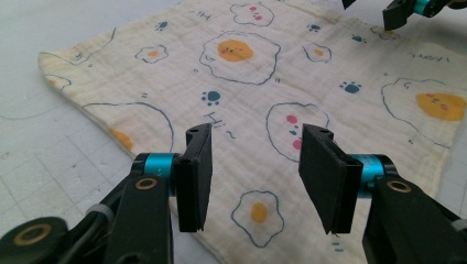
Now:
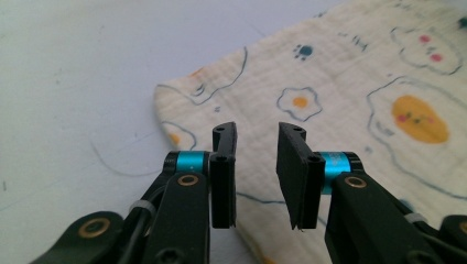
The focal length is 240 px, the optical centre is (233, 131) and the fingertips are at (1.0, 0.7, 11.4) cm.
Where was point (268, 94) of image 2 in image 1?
[129, 51]
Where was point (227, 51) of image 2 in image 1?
[100, 31]
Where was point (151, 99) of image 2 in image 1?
[36, 64]
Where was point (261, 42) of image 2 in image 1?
[129, 23]
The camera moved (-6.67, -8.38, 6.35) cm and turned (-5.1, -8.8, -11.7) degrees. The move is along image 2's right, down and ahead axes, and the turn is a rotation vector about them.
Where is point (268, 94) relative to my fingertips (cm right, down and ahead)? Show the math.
In image 1: (129, 51)
Lens distortion: small
Without the rotation = (129, 51) rotated by (5.1, 8.8, 11.7) degrees = (187, 15)
Parallax in x = 187 - 268 = -81 px
Pixels from centre = 187 - 233 = -46 px
Depth = (focal length * move right - pixels from centre * move ahead) / parallax = (240 * (-6.67) - (-46) * 6.35) / (-81) = (-1600.8 - (-292.1)) / (-81) = -1308.7 / (-81) = 16.2 cm
Right of the camera = (x - centre x) * depth / focal length = (268 - 233) * 16.2 / 240 = 2.4 cm
Down from the camera = (y - centre y) * depth / focal length = (94 - 131) * 16.2 / 240 = -2.5 cm
Offset = (right, down, depth) - fingertips = (2.4, -2.5, 16.2) - (1.0, 0.7, 11.4) = (1.4, -3.2, 4.8) cm
Would closing now pinch that exact spot? no
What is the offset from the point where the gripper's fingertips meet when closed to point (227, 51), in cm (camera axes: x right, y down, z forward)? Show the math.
In image 1: (100, 31)
Lens distortion: small
Without the rotation = (100, 31) rotated by (5.1, 8.8, 11.7) degrees = (164, -9)
Parallax in x = 164 - 227 = -63 px
Pixels from centre = 164 - 233 = -69 px
Depth = (focal length * move right - pixels from centre * move ahead) / parallax = (240 * (-6.67) - (-69) * 6.35) / (-63) = (-1600.8 - (-438.15)) / (-63) = -1162.65 / (-63) = 18.5 cm
Right of the camera = (x - centre x) * depth / focal length = (227 - 233) * 18.5 / 240 = -0.5 cm
Down from the camera = (y - centre y) * depth / focal length = (51 - 131) * 18.5 / 240 = -6.2 cm
Offset = (right, down, depth) - fingertips = (-0.5, -6.2, 18.5) - (1.0, 0.7, 11.4) = (-1.5, -6.9, 7.1) cm
Would closing now pinch that exact spot? no
